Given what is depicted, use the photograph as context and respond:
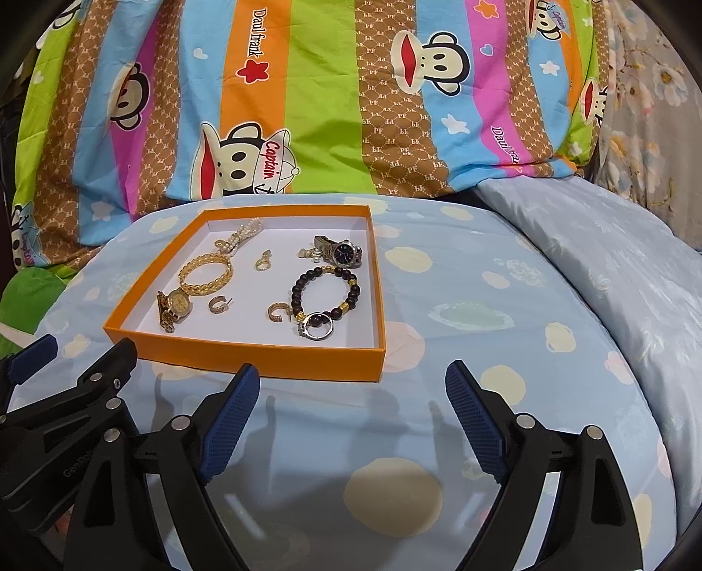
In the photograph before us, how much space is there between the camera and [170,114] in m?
0.400

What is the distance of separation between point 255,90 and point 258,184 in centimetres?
21.2

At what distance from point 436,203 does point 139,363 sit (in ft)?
1.417

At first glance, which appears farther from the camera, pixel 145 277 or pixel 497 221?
pixel 497 221

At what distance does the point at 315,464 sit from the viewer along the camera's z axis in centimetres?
12.0

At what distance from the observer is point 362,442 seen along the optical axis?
0.427 feet

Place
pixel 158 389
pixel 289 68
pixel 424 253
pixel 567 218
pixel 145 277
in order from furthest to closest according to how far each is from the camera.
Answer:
pixel 289 68
pixel 567 218
pixel 424 253
pixel 145 277
pixel 158 389

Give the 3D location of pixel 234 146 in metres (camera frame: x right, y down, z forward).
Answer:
(-0.217, -0.277, 0.415)

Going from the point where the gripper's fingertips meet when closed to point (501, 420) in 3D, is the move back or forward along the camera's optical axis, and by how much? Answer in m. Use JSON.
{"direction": "back", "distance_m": 0.061}

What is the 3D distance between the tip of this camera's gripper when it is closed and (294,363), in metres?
0.037

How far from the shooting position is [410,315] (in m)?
0.207

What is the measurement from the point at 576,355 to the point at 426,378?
0.476 feet

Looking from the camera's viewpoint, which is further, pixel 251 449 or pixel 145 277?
pixel 145 277

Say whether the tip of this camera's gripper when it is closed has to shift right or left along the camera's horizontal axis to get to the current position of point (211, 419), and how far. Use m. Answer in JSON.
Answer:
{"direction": "left", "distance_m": 0.045}

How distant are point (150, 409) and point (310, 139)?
1.598 feet

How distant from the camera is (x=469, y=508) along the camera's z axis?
0.097 meters

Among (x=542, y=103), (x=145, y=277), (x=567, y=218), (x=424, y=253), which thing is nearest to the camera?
(x=145, y=277)

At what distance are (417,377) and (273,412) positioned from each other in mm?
91

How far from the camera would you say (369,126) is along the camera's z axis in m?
0.441

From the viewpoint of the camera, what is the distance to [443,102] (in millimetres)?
464

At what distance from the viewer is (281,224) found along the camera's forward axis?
305 millimetres

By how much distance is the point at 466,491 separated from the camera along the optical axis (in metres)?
0.105

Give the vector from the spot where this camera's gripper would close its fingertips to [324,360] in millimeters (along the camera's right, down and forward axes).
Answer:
(-16, -2, 15)

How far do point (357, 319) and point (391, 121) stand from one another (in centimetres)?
43.3

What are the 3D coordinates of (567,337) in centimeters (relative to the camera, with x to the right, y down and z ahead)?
(19.3, 3.8, 18.6)

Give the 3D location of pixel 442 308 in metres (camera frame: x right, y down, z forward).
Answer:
(0.073, 0.011, 0.214)

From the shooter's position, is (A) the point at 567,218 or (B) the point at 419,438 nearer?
(B) the point at 419,438
